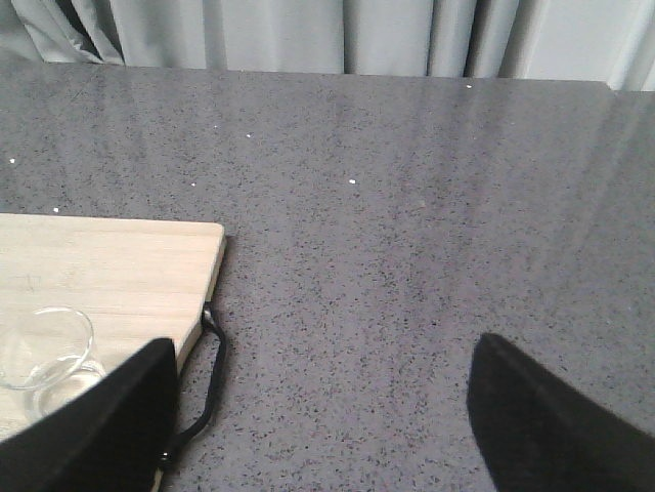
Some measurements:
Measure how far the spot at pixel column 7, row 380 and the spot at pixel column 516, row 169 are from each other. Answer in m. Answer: About 0.47 m.
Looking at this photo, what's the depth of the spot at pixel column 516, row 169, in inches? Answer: About 21 in.
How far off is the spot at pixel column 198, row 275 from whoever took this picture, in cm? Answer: About 37 cm.
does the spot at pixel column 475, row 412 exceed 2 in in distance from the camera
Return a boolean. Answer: True
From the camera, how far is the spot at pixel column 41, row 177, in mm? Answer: About 484 mm.
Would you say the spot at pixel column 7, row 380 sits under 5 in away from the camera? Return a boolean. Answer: False
